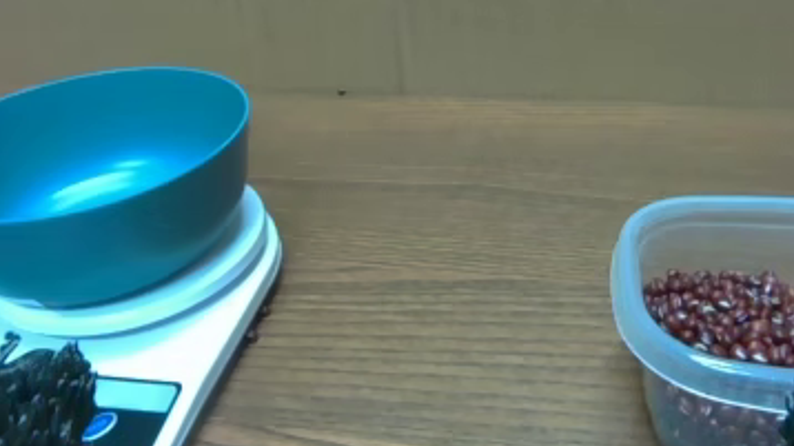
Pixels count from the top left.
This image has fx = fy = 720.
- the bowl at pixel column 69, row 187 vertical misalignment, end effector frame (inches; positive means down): 5.5
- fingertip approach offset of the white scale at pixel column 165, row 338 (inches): 7.7
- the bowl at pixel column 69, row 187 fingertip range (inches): 15.7
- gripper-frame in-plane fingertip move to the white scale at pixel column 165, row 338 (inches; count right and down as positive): [-5.3, 6.4]
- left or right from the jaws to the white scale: left
